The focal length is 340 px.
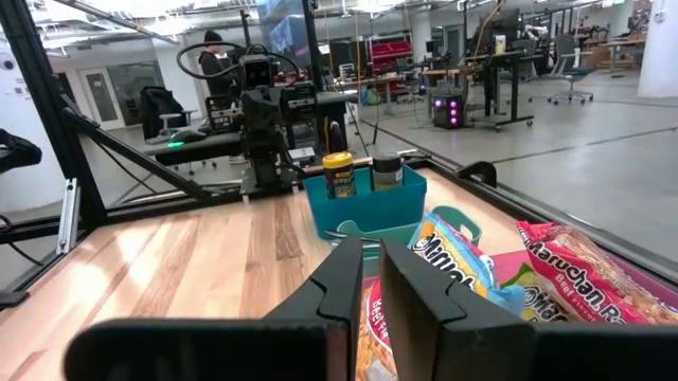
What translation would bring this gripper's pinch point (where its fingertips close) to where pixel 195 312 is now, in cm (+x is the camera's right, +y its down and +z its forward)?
(-17.7, 12.1, 28.8)

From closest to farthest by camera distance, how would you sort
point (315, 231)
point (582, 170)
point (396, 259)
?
point (396, 259)
point (315, 231)
point (582, 170)

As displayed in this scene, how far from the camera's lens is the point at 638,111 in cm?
440.9

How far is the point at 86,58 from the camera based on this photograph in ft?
13.83

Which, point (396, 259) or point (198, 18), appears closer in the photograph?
point (396, 259)

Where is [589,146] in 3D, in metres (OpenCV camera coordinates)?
(2.547, -0.464, 3.472)

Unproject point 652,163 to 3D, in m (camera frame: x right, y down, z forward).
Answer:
(2.621, -0.240, 2.860)

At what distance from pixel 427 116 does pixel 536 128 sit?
1.66m

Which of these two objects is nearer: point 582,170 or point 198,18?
point 582,170

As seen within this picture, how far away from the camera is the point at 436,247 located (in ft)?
0.62

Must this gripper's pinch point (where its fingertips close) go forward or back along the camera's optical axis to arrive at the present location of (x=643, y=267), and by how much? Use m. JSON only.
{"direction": "forward", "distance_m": 0.235}

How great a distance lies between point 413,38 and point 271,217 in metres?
5.18

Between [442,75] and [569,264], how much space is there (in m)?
5.36

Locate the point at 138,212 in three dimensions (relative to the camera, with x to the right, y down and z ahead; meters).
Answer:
(-0.417, 0.042, 0.712)

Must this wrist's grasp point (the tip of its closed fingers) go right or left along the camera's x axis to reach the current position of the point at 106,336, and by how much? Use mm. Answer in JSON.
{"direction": "left", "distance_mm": 35}

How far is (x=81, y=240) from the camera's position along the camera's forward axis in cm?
64.9

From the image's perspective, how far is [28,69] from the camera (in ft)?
1.94

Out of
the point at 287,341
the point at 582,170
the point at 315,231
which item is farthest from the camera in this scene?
the point at 582,170

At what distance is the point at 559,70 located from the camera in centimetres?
540.4

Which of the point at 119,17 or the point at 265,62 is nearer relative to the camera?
the point at 265,62

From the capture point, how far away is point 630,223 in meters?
2.05

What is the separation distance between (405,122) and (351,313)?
5.57 metres

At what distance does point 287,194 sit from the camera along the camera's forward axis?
2.460 feet

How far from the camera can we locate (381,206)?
521 mm

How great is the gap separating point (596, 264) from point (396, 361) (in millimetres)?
177

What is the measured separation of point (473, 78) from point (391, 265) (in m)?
5.70

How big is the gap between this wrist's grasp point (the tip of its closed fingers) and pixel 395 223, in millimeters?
436
